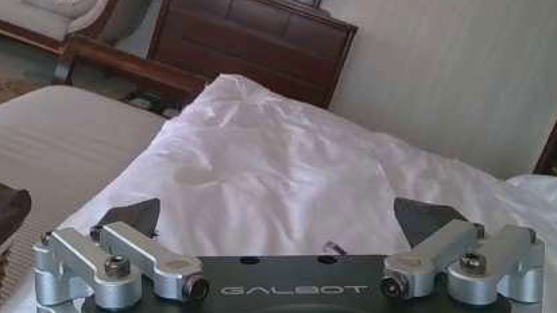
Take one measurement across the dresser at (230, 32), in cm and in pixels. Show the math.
Real span ≈ 110.2 cm
Endpoints: (160, 8), (340, 70)
Span in pixels = √((340 − 160)² + (70 − 8)²) = 190 px
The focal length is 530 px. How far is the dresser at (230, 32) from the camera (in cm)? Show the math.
Distance from the camera = focal length × real span / span in pixels = 530 × 110.2 / 190 = 307.4 cm
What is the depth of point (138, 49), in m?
3.478
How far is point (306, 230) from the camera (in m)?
0.759
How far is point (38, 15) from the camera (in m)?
2.882
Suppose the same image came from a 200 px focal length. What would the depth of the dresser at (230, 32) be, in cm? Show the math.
Distance from the camera = focal length × real span / span in pixels = 200 × 110.2 / 190 = 116.0 cm
